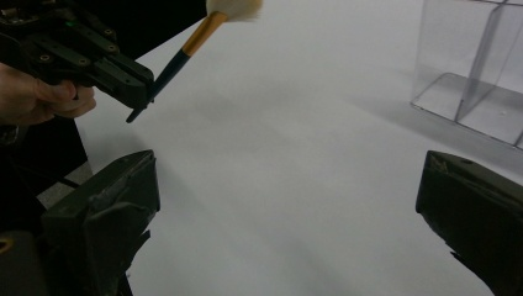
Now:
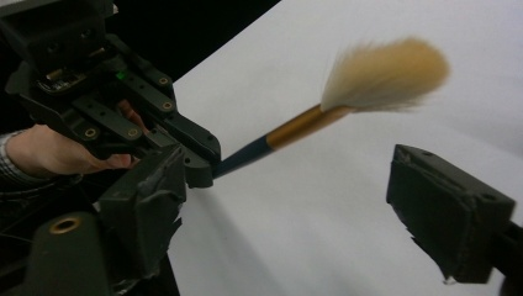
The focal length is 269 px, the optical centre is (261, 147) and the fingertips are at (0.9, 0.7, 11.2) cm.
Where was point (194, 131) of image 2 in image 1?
[132, 64]
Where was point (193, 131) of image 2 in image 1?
[131, 64]
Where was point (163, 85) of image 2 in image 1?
[108, 35]
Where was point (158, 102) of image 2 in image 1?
[104, 45]
